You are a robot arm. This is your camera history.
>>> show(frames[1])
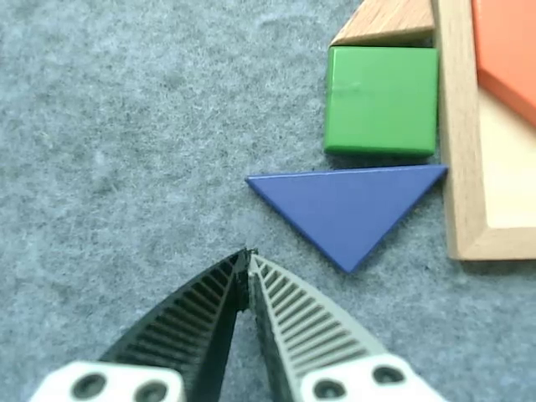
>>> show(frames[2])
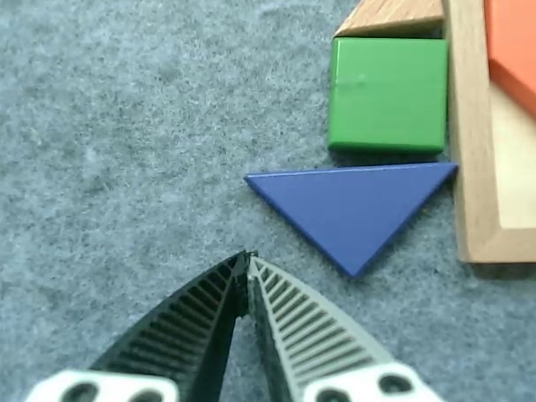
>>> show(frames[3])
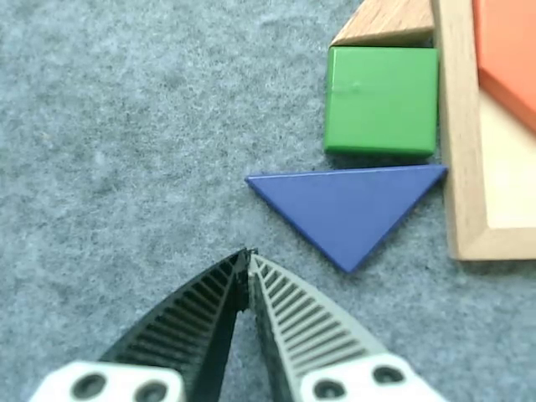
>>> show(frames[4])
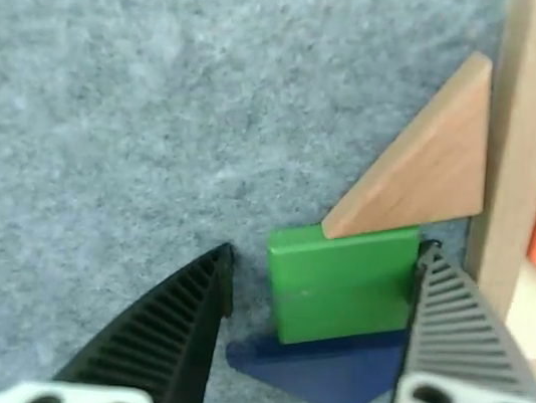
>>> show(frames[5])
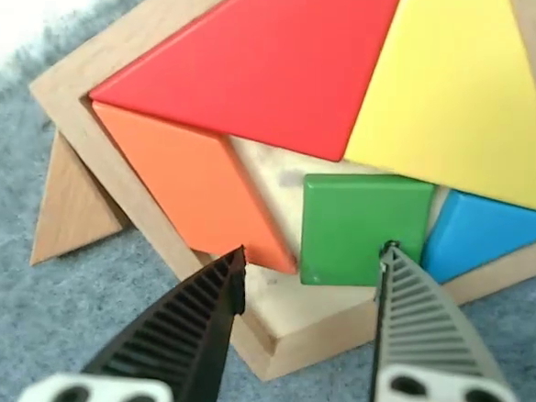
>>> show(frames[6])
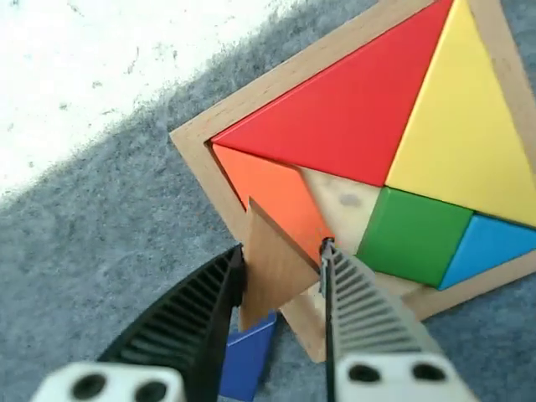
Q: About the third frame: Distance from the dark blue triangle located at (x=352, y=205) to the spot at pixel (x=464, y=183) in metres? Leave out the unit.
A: 0.03
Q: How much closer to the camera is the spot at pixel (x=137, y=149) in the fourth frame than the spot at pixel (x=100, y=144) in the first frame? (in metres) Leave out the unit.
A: 0.04
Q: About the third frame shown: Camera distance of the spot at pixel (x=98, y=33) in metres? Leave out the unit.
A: 0.14
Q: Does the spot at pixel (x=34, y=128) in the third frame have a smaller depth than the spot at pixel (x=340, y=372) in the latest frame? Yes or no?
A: No.
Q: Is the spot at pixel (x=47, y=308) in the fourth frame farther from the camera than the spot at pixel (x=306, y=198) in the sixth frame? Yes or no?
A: No.
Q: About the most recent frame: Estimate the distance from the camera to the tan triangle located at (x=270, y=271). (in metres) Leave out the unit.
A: 0.12
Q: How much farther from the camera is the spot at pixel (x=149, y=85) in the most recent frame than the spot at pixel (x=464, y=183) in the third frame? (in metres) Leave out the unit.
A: 0.03
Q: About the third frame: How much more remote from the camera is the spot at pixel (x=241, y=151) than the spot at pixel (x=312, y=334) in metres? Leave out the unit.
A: 0.04
